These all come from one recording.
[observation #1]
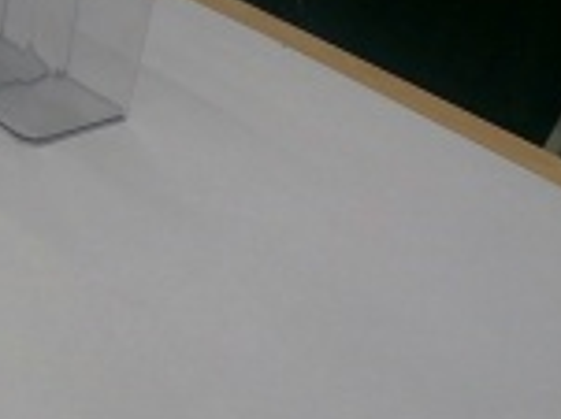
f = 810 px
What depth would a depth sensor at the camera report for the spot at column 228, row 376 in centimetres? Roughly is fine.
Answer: 23 centimetres
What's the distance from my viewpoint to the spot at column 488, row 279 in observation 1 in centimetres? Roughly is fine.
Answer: 32 centimetres
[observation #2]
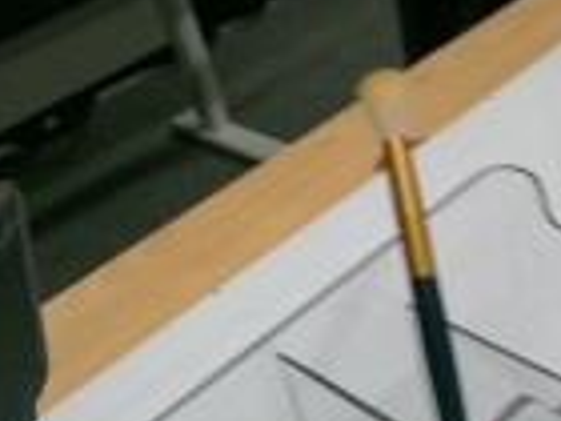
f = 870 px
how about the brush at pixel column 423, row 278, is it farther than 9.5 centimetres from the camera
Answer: Yes
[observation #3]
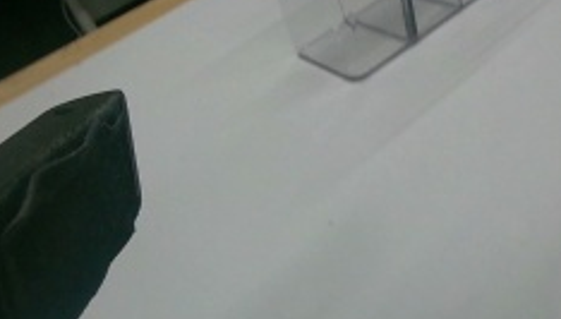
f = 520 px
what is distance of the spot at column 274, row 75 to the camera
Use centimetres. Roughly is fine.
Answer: 31 centimetres
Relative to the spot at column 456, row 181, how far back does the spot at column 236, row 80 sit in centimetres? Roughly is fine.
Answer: 11 centimetres
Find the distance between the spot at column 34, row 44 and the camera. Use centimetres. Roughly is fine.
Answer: 159 centimetres
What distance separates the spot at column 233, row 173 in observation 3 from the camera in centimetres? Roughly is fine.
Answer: 25 centimetres
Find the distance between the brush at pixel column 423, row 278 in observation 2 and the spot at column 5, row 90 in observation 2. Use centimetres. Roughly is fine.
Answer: 163 centimetres
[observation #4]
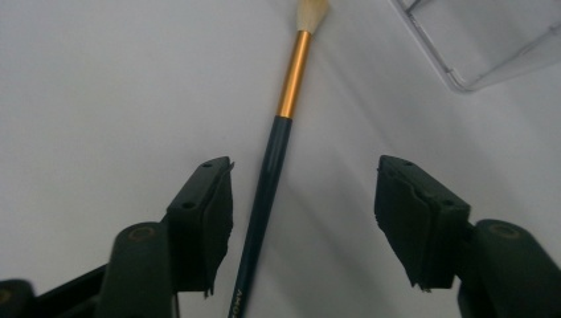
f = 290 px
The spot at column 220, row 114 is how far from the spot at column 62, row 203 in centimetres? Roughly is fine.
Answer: 8 centimetres
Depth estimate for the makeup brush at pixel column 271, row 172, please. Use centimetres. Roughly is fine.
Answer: 12 centimetres
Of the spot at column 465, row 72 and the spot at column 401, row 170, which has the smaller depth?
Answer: The spot at column 401, row 170
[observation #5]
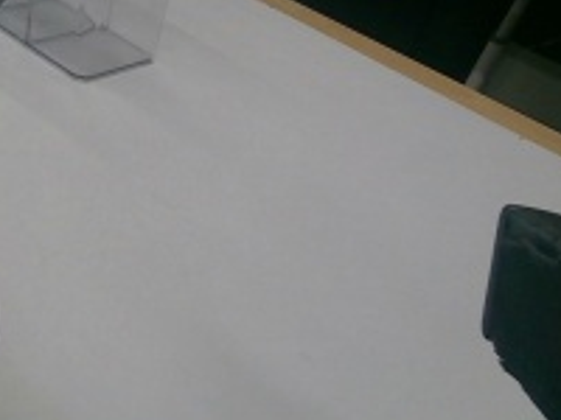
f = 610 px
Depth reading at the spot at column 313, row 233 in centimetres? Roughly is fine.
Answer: 26 centimetres
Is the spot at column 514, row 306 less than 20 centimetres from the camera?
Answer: Yes
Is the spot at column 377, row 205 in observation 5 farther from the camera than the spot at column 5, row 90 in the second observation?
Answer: No
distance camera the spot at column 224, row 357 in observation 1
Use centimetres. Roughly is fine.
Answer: 23 centimetres
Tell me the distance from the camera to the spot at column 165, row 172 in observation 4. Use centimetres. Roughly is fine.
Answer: 12 centimetres
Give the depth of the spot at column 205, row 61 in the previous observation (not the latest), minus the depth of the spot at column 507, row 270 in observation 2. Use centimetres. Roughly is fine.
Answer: -13 centimetres
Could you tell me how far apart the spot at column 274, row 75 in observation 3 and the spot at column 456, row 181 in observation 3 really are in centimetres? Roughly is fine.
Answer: 14 centimetres
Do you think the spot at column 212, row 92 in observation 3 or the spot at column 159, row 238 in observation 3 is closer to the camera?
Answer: The spot at column 159, row 238 in observation 3
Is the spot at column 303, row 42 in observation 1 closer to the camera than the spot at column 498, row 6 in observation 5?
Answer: Yes
